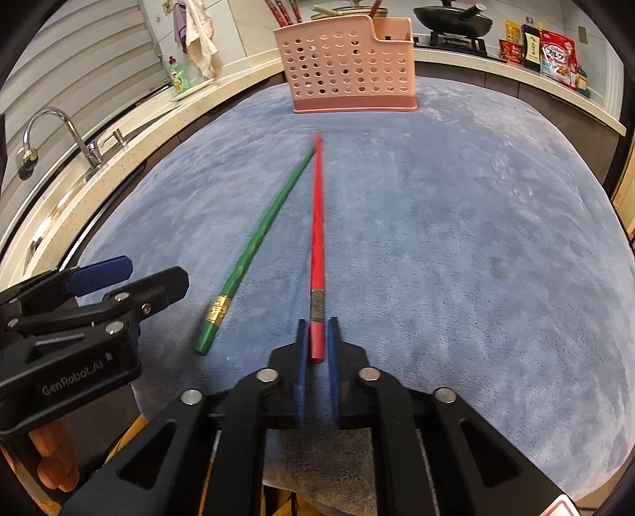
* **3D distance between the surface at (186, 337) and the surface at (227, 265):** 0.058m.
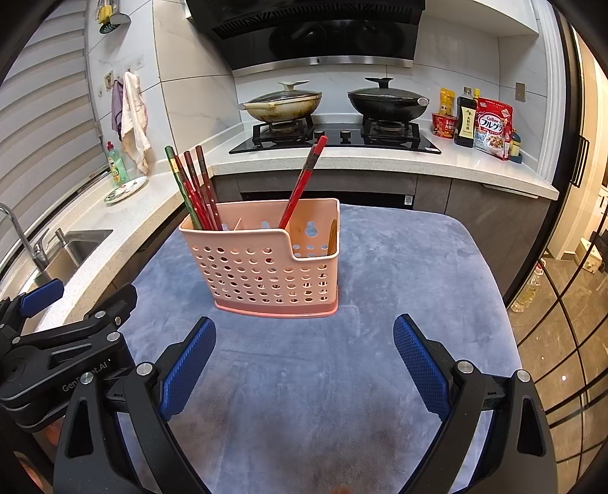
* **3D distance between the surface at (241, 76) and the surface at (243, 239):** 1.215m.
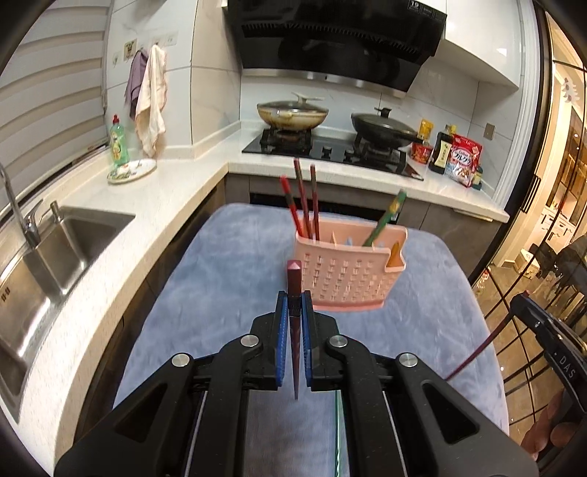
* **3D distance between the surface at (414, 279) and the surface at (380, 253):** 0.233m.
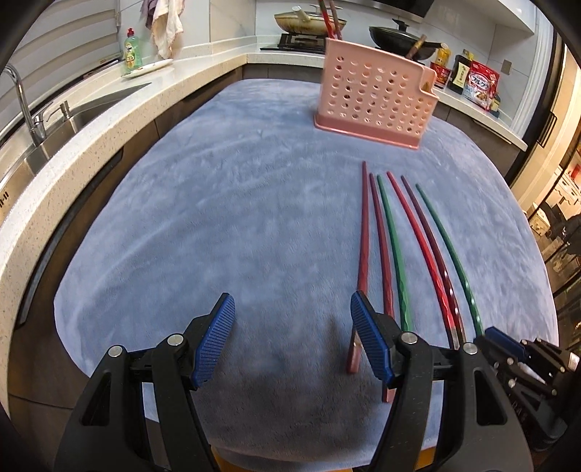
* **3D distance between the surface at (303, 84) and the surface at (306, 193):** 0.429m.
